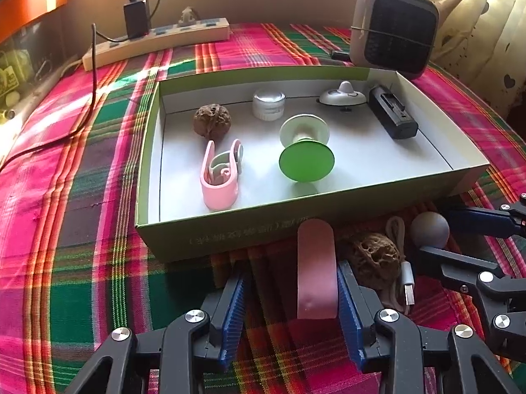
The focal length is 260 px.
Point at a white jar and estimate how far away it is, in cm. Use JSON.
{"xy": [268, 105], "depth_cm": 19.3}
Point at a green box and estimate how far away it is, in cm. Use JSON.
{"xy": [249, 239], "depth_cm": 12.7}
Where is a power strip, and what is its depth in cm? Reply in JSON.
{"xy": [157, 42], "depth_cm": 30.0}
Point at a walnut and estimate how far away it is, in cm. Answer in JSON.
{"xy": [212, 120], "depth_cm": 16.5}
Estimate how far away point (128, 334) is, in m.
0.063
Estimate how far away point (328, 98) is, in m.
0.208
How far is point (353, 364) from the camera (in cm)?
10.3
